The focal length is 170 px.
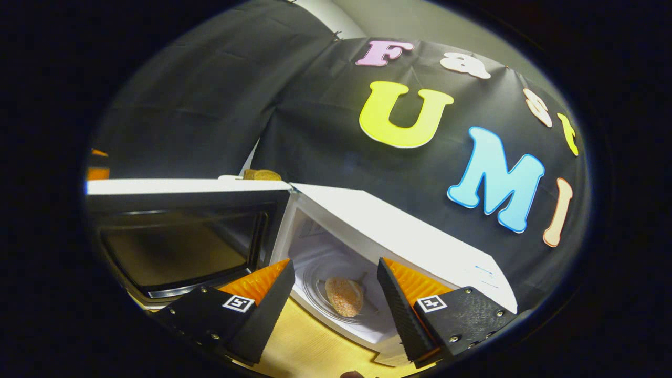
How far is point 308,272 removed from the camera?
1.040ft

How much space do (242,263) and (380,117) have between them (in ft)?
2.136

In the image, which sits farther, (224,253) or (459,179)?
(459,179)

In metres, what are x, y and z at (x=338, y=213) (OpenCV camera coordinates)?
(0.002, 0.030, 0.215)

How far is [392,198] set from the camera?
21.14 inches

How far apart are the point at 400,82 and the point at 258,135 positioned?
74.9 centimetres

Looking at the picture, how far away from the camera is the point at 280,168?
754 millimetres

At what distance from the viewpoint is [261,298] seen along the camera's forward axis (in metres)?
0.075

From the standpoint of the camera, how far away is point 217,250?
0.599 feet

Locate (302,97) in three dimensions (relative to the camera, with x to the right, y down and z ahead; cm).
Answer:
(-18.1, -56.3, 73.2)

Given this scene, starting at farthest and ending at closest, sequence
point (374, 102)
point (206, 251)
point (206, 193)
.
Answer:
point (374, 102), point (206, 251), point (206, 193)

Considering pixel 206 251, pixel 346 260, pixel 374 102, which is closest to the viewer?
pixel 206 251

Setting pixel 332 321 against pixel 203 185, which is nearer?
pixel 203 185

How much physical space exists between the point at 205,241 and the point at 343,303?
0.250m

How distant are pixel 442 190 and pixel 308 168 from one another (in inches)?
20.77

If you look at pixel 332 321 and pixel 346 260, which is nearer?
pixel 332 321

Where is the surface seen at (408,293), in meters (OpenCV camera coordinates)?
(0.045, 0.073, 0.083)

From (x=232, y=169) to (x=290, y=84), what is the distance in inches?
25.74

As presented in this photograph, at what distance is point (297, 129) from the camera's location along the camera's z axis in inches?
28.50

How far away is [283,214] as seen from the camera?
26.5 centimetres

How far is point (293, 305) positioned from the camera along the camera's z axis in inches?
10.27

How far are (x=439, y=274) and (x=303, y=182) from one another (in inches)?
25.90

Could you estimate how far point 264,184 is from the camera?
0.212 meters
